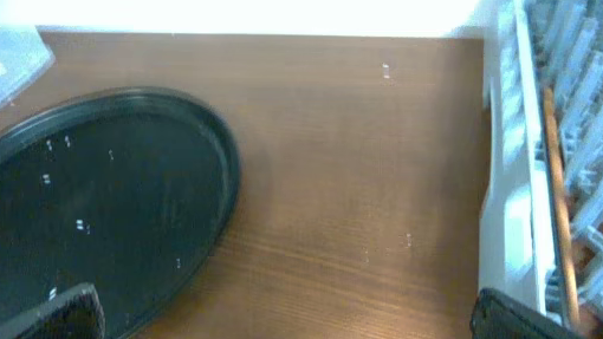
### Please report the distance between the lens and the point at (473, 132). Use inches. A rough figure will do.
Roughly 16 in from the viewpoint.

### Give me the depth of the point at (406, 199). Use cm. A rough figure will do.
Around 36 cm.

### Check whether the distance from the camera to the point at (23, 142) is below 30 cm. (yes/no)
No

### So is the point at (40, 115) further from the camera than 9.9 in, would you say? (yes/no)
Yes

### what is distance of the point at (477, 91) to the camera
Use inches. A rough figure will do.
The camera is 18 in from the point at (477, 91).

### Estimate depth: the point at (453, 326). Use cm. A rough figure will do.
The depth is 27 cm.

